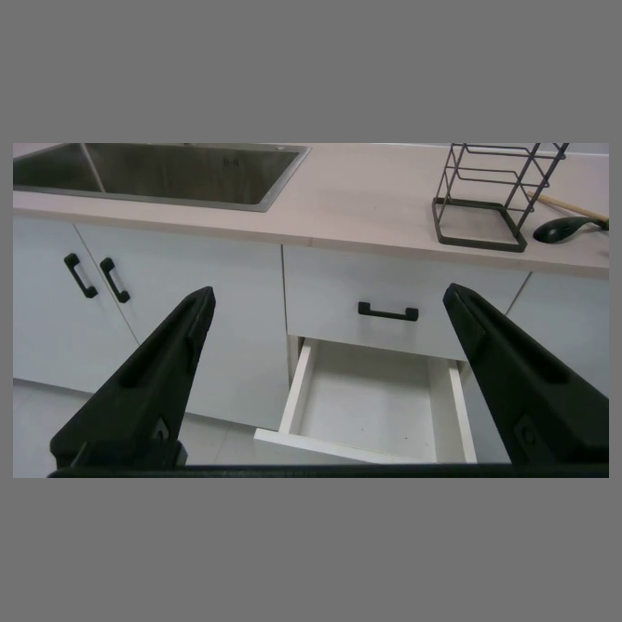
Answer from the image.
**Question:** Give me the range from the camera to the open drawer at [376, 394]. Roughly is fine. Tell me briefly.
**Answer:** Somewhere near 73 cm.

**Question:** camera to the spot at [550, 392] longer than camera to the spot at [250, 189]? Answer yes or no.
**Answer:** No.

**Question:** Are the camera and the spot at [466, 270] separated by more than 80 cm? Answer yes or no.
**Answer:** No.

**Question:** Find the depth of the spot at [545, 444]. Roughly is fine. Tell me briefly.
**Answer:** 7 cm, roughly.

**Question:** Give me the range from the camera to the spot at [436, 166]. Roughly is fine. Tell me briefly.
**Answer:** Roughly 74 cm from the viewpoint.

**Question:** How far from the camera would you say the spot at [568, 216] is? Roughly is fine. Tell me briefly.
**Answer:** It's roughly 53 cm from the lens.

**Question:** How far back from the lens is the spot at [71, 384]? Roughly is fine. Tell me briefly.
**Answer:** 97 cm, roughly.

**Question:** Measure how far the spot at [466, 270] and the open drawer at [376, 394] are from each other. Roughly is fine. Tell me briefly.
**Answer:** 39 cm

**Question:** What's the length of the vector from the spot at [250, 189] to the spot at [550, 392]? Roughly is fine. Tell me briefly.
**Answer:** Approximately 92 cm.

